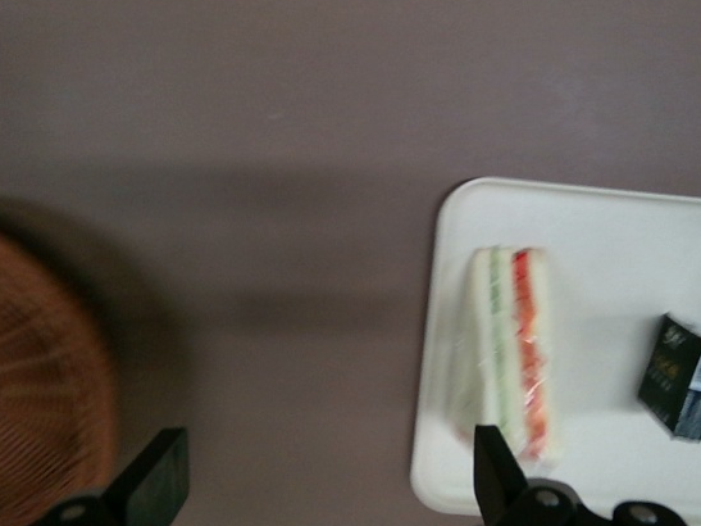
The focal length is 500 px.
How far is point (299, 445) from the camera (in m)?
0.396
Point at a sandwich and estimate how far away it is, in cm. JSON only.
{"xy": [508, 349], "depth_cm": 32.0}
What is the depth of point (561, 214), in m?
0.365
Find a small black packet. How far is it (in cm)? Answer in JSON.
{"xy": [684, 376], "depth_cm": 34.1}
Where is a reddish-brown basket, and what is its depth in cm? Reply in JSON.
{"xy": [40, 395], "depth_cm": 36.7}
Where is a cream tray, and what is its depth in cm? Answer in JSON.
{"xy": [629, 253], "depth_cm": 37.0}
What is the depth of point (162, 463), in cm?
12.2
